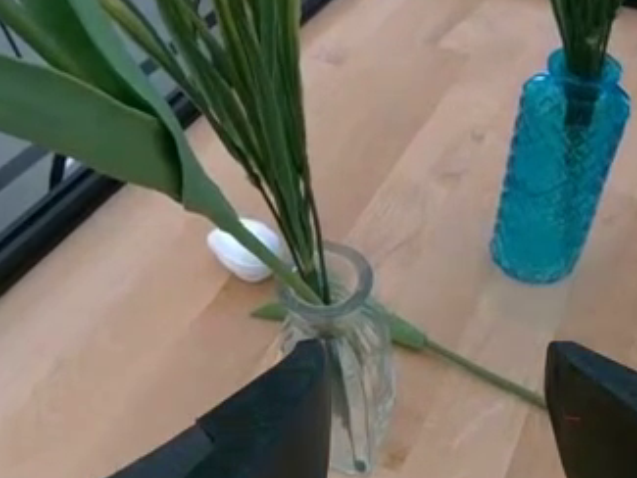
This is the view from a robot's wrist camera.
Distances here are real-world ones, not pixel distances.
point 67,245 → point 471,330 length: 252mm
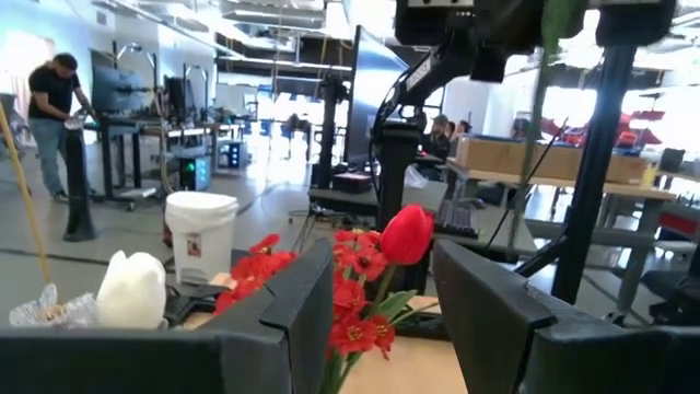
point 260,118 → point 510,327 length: 5196mm
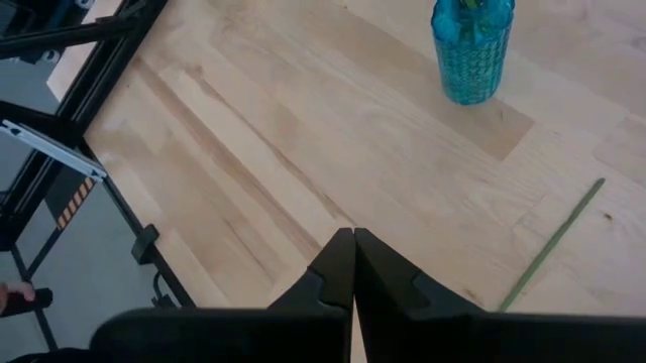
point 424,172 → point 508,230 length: 94mm
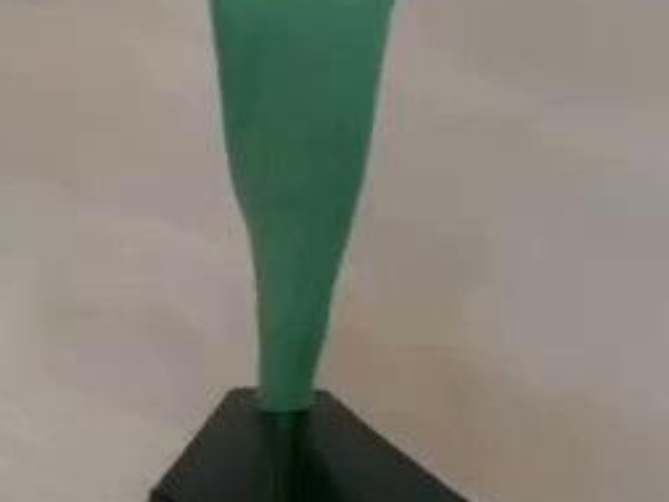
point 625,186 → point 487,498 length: 81mm
